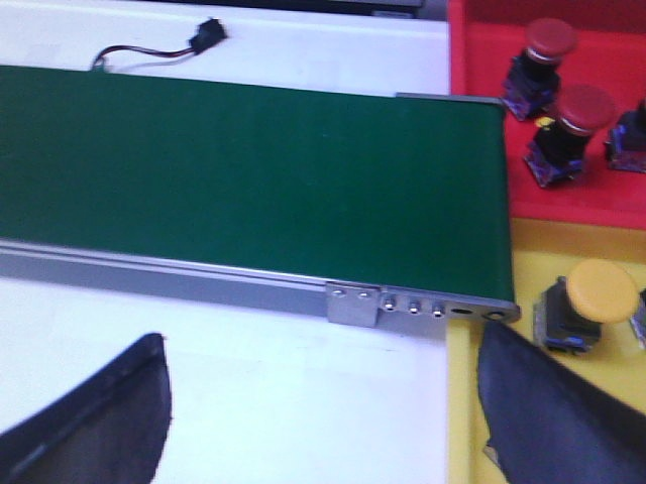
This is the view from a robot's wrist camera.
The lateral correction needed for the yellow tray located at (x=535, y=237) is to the right.
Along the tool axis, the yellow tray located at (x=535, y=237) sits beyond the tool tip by 24.5 cm.
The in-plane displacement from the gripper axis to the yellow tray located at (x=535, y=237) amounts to 15.3 cm to the right and 6.2 cm down.
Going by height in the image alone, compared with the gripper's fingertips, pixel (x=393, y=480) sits lower.
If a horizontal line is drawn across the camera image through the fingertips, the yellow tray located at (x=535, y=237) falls above it.
